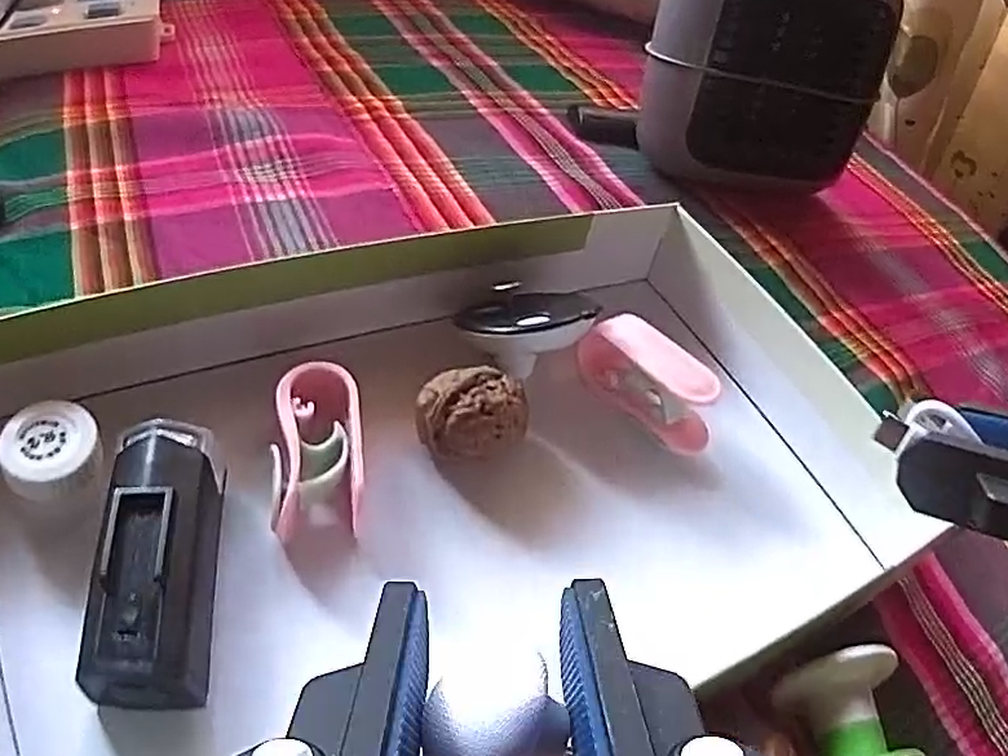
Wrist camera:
Input: If the power strip were shoved sideways into the walnut, which side of the power strip would take the hit, right or left, as the camera sees it?
Output: right
Input: After applying np.flipud to the image, which would appear higher, the white cap at (49, 450) or the power strip?
Output: the white cap
Input: Say someone nudges the power strip straight toward the middle of the picture. Would it slide right or left?
Output: right
Input: If a flash went off at the camera, which object would its light reach first, the power strip or the walnut?
Output: the walnut
Input: A robot must accept the correct claim about distance to the camera. Which does it accept: the power strip is nearer or the walnut is nearer?
Output: the walnut is nearer
Input: An instruction says 'move ___ from the white cap at (49, 450) to reach the walnut' in the camera's view. Which word would make it wrong, left or right?
Output: left
